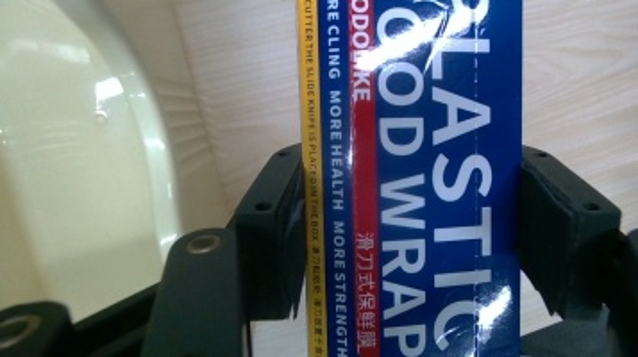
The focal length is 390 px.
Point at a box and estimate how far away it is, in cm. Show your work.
Location: (411, 140)
Edges: (302, 148), (519, 148)
Span in the image = 519 - 302 = 217 px
True span ≈ 5.0 cm
Depth = focal length × true span / span in the image = 390 × 5.0 / 217 = 9.0 cm
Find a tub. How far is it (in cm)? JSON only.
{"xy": [72, 140], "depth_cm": 28.0}
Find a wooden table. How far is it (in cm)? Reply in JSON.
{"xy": [617, 49], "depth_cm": 35.3}
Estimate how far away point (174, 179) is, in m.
0.164
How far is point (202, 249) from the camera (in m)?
0.067
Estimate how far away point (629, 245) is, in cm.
6.7
